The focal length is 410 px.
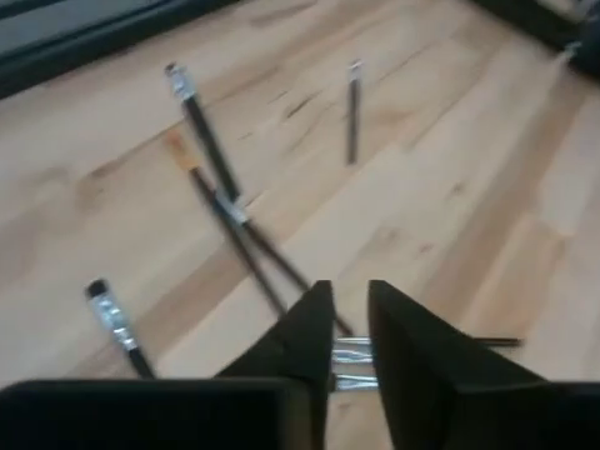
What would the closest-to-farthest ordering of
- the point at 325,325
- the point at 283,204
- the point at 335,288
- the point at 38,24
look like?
the point at 325,325 < the point at 335,288 < the point at 283,204 < the point at 38,24

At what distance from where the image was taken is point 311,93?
0.377m

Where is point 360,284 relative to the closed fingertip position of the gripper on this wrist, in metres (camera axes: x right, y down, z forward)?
(0.027, 0.021, 0.169)

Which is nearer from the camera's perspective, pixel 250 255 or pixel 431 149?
pixel 250 255

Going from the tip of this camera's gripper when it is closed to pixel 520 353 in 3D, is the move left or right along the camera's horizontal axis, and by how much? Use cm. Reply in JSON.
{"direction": "right", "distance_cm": 13.8}

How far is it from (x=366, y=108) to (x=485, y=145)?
0.122 m

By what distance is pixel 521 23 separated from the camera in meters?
0.524

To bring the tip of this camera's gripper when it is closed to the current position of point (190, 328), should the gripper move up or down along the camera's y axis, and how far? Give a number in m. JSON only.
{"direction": "down", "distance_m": 0.041}

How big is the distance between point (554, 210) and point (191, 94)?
33.6 cm

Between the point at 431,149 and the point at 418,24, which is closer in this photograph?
the point at 431,149

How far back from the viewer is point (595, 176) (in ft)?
1.289

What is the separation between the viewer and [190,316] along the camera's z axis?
24.5 cm

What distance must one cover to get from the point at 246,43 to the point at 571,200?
34.6 cm

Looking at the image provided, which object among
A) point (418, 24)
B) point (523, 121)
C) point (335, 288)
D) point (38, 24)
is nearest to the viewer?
point (335, 288)

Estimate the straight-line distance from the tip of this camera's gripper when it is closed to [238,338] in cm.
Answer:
15.2

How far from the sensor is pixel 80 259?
0.253m

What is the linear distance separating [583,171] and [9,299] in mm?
486

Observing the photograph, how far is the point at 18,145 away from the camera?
28.9 centimetres

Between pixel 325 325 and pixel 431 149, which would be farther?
pixel 431 149

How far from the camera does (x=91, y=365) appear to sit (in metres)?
0.222

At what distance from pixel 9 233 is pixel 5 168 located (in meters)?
0.052

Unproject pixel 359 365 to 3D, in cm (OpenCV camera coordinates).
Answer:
(3.6, 8.6, 24.4)

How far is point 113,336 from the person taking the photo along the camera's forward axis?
0.231 m

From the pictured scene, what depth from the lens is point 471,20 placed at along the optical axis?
1.700 ft

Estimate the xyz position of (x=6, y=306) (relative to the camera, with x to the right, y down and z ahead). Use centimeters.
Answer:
(-16.2, 4.5, 23.0)

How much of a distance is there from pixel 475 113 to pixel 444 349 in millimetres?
403

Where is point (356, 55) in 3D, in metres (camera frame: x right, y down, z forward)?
(0.060, -0.178, 0.424)
